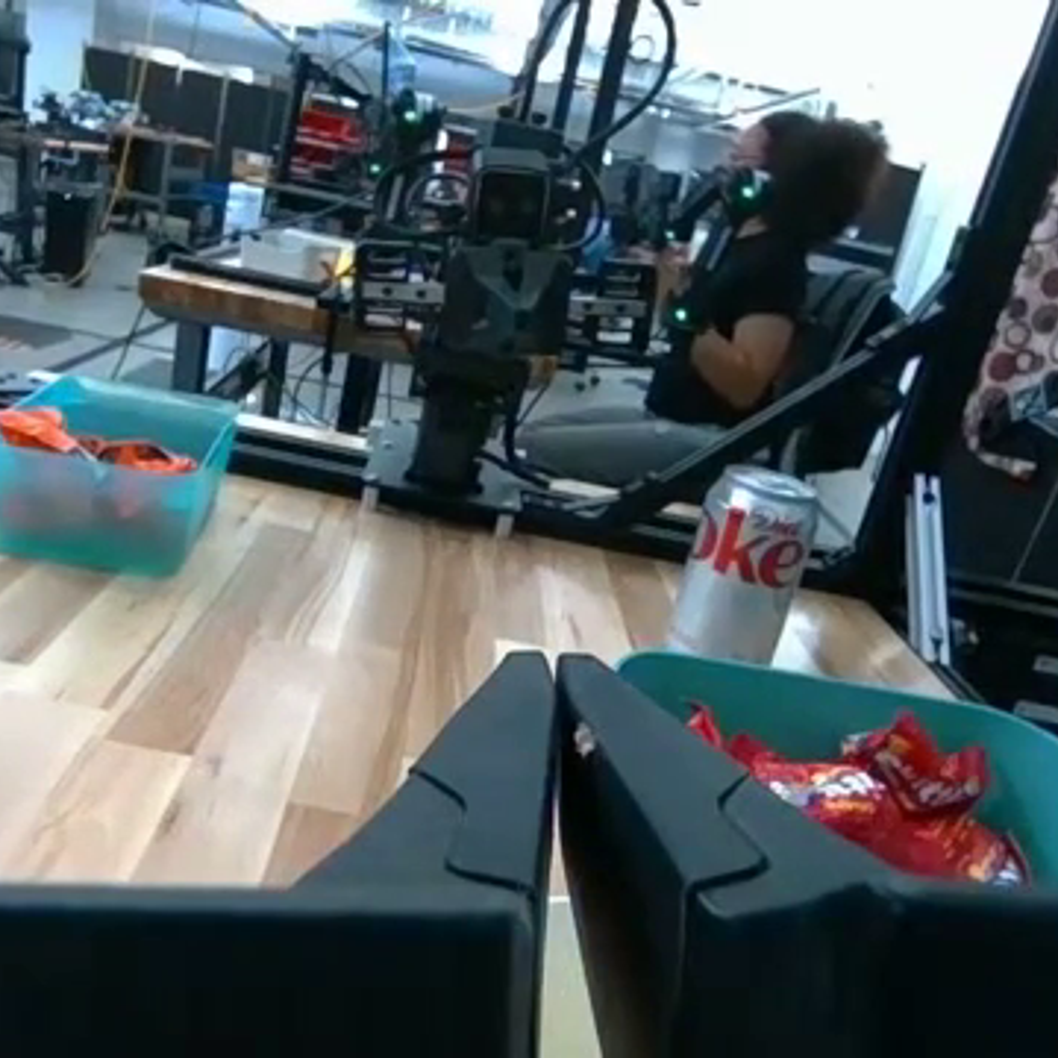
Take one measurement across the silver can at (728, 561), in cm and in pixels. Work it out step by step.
Actual span ~ 6.4 cm
Opposite edges: (690, 550), (798, 582)
Span in pixels = sqrt((798 - 690)**2 + (582 - 550)**2) = 113 px
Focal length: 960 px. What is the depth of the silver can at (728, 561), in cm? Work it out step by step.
Depth = focal length * actual span / span in pixels = 960 * 6.4 / 113 = 54.4 cm
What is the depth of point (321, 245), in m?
2.187
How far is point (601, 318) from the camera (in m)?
0.608
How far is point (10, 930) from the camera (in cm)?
3.5
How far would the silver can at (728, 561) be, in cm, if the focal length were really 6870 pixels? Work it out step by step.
Depth = focal length * actual span / span in pixels = 6870 * 6.4 / 113 = 389.1 cm
